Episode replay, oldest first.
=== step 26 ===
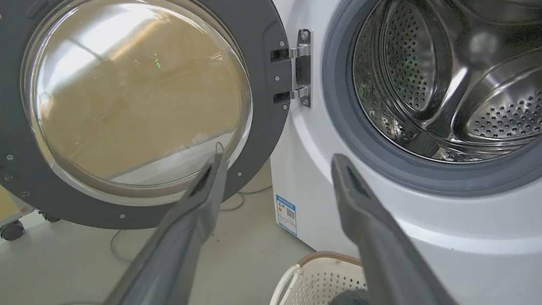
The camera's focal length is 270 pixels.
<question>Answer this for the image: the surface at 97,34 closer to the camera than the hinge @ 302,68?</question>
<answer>Yes.</answer>
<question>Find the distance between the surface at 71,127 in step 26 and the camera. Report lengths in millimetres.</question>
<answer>322</answer>
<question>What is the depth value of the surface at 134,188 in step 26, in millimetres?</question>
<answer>367</answer>
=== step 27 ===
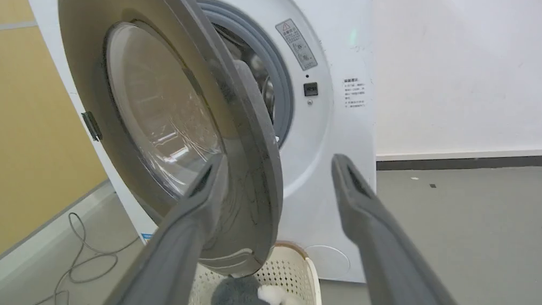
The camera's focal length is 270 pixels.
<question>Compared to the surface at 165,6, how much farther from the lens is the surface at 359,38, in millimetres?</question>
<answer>150</answer>
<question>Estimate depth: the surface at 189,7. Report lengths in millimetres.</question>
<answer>197</answer>
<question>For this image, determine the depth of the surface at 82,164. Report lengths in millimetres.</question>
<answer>1098</answer>
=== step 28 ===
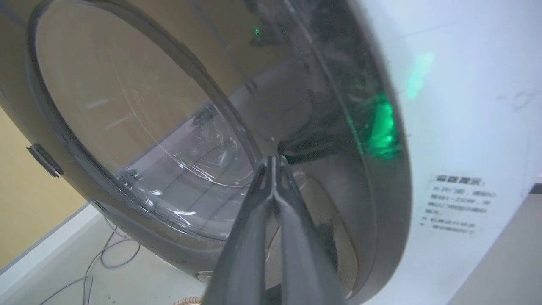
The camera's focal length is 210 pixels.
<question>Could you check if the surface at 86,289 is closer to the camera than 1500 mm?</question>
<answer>Yes.</answer>
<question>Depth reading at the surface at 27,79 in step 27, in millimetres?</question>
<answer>914</answer>
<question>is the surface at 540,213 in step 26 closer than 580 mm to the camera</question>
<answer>Yes.</answer>
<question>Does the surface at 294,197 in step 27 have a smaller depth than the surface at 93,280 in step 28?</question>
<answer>Yes.</answer>
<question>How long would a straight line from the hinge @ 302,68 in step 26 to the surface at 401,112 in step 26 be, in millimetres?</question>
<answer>418</answer>
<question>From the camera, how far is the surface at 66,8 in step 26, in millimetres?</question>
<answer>291</answer>
